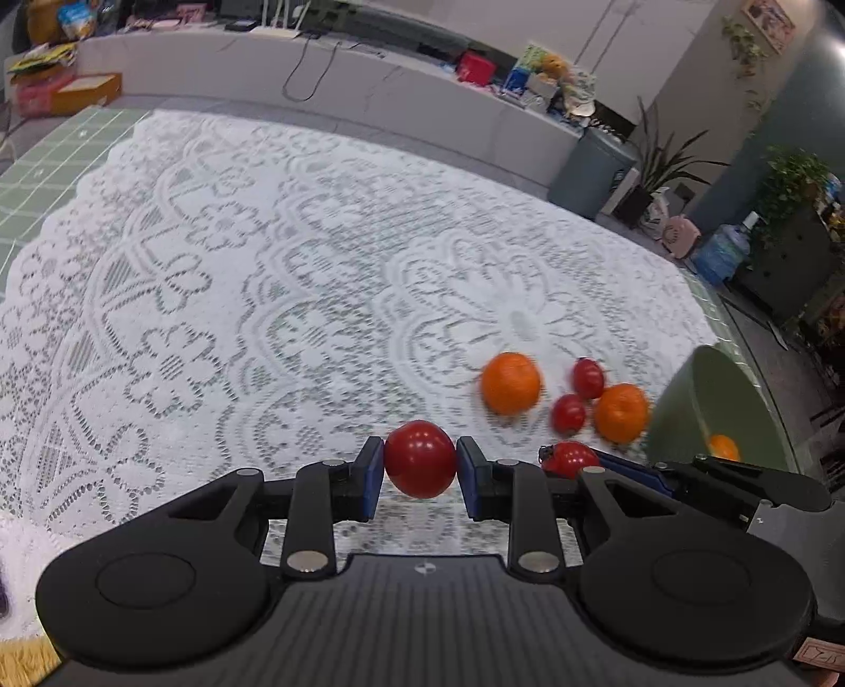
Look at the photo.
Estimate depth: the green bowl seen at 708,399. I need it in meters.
0.342 meters.

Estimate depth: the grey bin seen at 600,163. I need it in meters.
1.389 meters.

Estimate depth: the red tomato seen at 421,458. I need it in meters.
0.143 meters.

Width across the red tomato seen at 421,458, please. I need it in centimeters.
2.8 centimeters.

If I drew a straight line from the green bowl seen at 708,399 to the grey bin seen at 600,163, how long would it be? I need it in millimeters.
1407 millimeters.

